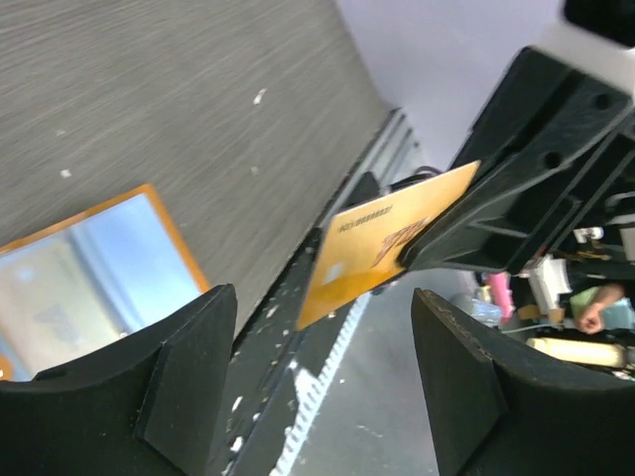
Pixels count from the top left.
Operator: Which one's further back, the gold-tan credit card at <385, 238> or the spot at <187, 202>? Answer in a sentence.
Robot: Between the gold-tan credit card at <385, 238> and the spot at <187, 202>, the more distant from the lens is the spot at <187, 202>.
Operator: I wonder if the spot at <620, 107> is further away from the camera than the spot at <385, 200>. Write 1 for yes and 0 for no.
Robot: 1
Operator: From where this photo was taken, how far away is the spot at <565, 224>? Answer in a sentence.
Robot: Along the camera's viewing axis, the spot at <565, 224> is 21.8 centimeters out.
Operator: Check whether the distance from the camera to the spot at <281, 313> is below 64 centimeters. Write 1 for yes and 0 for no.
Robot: 1
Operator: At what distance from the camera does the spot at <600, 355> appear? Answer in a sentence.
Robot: Seen from the camera, the spot at <600, 355> lies at a depth of 67.5 centimeters.
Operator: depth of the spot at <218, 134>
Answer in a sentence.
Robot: Measured from the camera, the spot at <218, 134> is 41.9 centimeters away.
